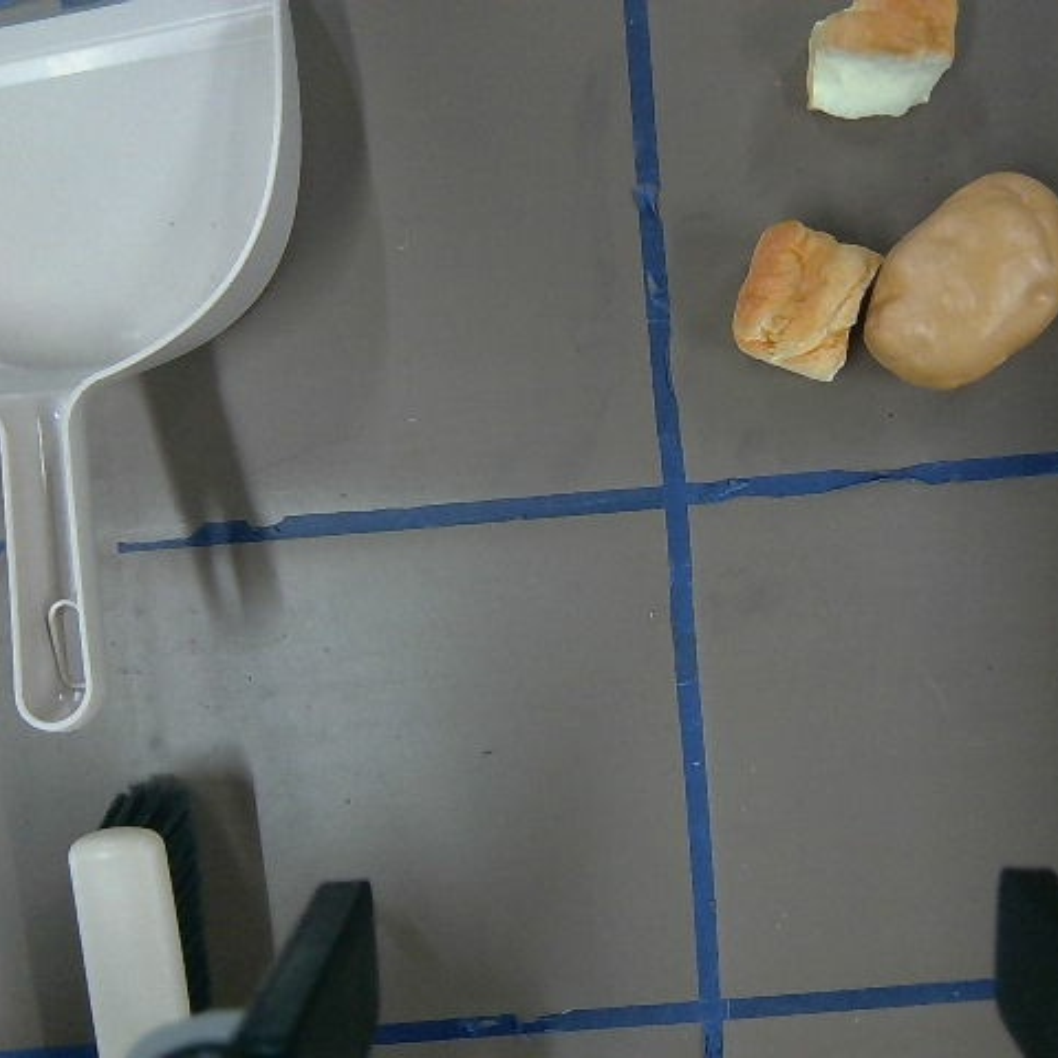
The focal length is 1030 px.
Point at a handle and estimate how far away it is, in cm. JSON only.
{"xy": [47, 523], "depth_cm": 38.5}
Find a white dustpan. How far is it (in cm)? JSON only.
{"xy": [95, 164], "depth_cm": 44.2}
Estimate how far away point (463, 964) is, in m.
0.472
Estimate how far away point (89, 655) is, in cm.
37.2
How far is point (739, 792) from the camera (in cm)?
46.4
